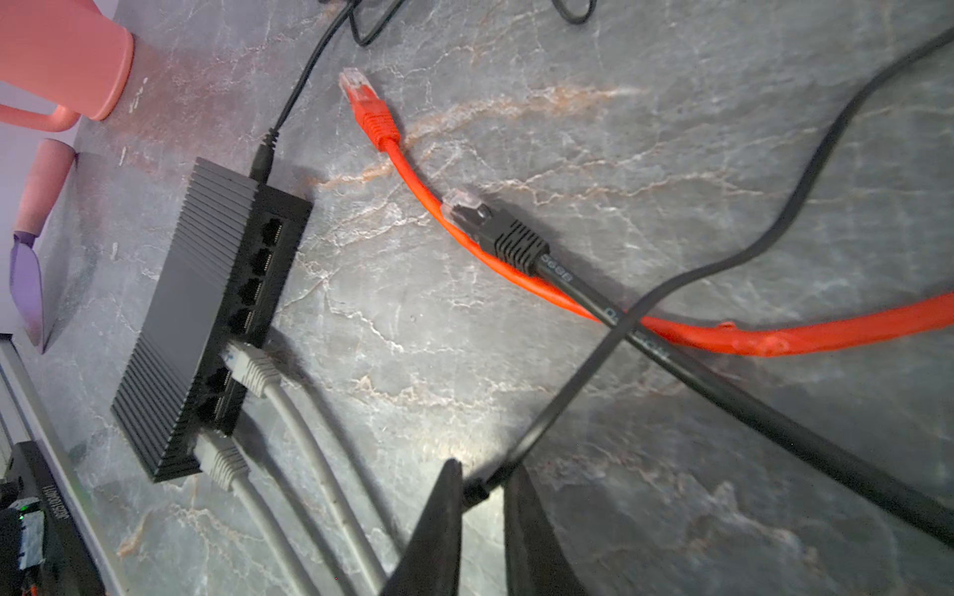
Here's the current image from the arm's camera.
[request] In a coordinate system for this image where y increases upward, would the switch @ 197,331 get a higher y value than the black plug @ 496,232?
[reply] no
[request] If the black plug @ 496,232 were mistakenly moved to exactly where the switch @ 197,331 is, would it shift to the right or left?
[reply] left
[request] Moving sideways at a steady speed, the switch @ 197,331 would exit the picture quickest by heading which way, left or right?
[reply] left
